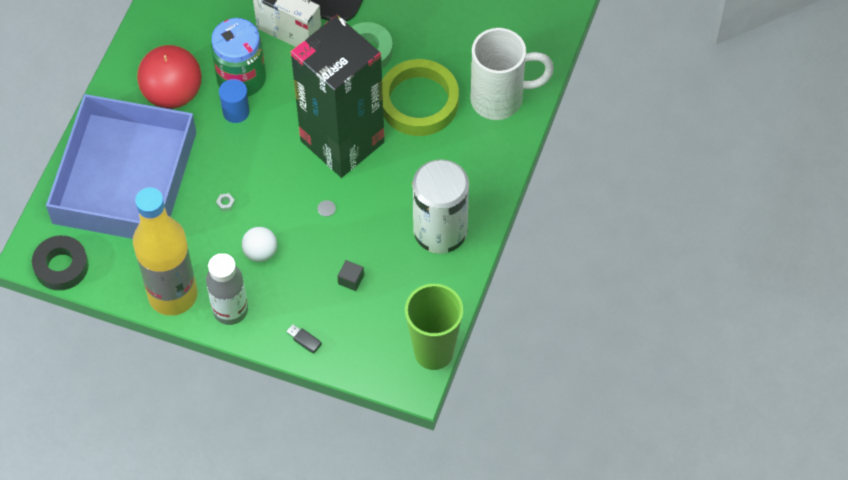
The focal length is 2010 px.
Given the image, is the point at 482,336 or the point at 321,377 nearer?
the point at 321,377

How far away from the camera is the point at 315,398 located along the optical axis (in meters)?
3.25

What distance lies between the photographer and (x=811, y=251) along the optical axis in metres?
3.38

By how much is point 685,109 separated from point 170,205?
1.32m

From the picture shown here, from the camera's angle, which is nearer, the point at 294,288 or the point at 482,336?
the point at 294,288

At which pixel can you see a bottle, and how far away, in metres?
(226, 290), 2.328 metres

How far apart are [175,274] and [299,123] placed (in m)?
0.28

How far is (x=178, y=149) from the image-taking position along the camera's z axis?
2.52m

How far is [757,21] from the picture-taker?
11.727 feet

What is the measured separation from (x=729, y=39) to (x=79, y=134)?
146.9 centimetres

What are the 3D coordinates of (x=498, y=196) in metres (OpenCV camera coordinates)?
(0.092, -0.054, 2.485)

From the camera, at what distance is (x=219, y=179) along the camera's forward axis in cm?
249.8

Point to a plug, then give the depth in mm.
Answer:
(304, 339), 2383 mm

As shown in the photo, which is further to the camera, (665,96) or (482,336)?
(665,96)

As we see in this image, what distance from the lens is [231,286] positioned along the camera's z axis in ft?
7.64

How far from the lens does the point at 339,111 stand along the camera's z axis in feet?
7.76

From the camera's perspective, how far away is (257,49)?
248.8 centimetres

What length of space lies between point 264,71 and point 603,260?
1001 mm

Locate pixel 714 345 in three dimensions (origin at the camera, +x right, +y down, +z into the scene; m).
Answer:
(0.477, 0.173, 3.297)
